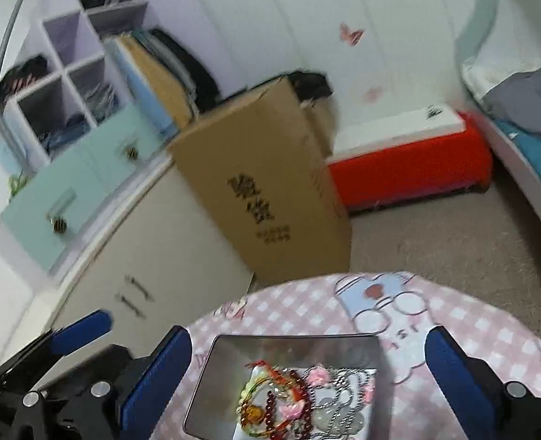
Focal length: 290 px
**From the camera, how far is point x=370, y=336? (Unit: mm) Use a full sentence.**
The depth of point x=370, y=336 is 170 millimetres.

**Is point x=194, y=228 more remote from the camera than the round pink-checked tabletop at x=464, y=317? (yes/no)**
Yes.

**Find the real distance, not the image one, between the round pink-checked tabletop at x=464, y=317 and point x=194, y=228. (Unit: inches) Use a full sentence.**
Taking depth into account, the round pink-checked tabletop at x=464, y=317 and point x=194, y=228 are 40.9 inches apart.

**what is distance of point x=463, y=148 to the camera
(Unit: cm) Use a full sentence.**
Point x=463, y=148 appears at a camera distance of 104.7 centimetres.

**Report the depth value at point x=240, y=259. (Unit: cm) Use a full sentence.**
Looking through the camera, point x=240, y=259 is about 134.1 centimetres away.

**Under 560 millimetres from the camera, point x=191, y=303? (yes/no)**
No.

